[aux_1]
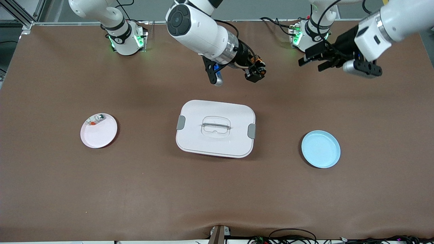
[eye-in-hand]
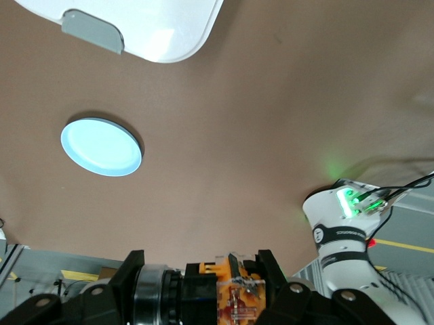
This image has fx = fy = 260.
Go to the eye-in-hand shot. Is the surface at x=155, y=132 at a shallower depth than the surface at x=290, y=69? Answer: no
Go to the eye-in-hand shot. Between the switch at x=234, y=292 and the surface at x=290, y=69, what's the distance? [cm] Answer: roughly 43.4 centimeters
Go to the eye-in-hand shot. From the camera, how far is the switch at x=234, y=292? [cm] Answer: roughly 13.0 centimeters
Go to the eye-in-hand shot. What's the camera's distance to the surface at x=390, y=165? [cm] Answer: roughly 64.6 centimeters
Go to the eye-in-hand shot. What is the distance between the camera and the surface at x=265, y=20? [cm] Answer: roughly 41.6 centimeters
